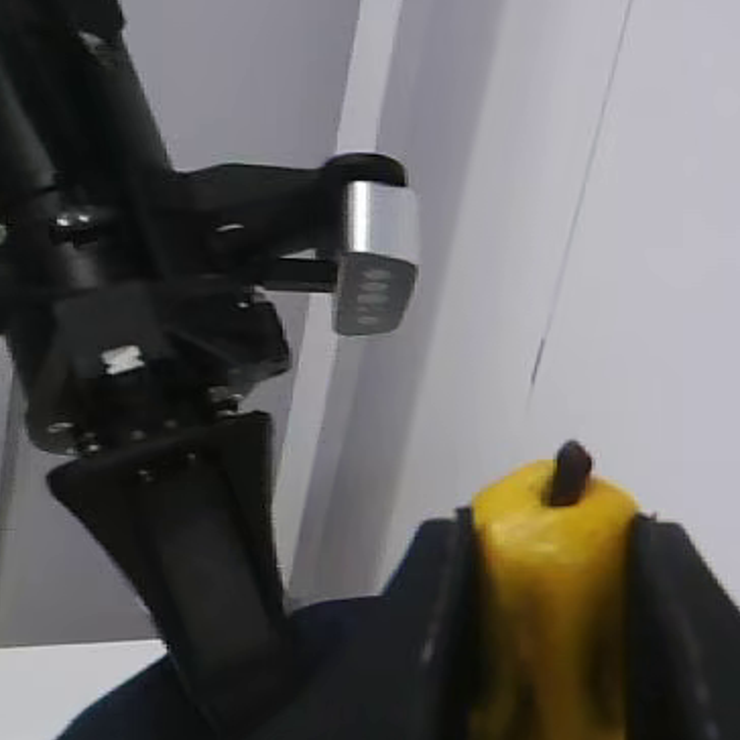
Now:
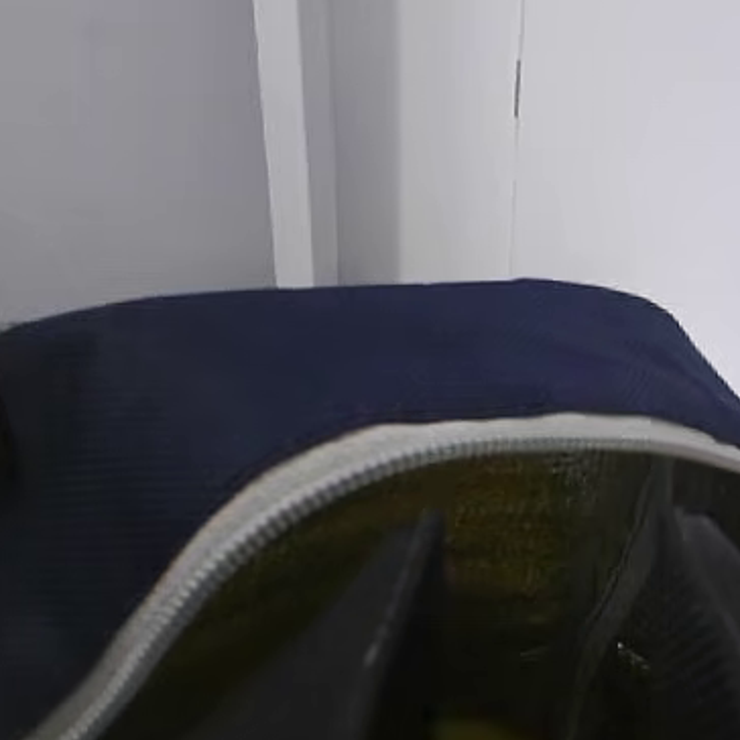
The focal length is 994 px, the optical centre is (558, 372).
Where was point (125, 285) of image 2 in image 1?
hidden
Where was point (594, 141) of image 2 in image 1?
[599, 429]
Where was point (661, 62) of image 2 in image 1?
[665, 385]
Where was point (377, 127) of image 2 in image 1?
[412, 364]
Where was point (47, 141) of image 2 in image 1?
hidden
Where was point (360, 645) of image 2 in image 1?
on the gripper
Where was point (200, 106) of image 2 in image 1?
hidden
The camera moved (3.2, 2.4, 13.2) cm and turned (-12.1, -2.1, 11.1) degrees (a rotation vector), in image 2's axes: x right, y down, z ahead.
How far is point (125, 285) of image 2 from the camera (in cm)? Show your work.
In image 1: hidden, so can't triangulate
Depth ≈ 102.5 cm
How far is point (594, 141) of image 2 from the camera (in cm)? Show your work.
In image 1: (599, 429)
Lens distortion: small
Corrected for the turn = (599, 429) rotated by (12.1, 2.1, -11.1) degrees = (626, 206)
Disparity in y = 206 − 141 = 65 px
Pixels from centre = 206 − 372 = -166 px
Depth = (focal length × move down − pixels from centre × move ahead) / disparity = (994 × 2.4 − (-166) × 13.2) / 65 = (2385.6 − (-2191.2)) / 65 = 4576.8 / 65 = 70.4 cm
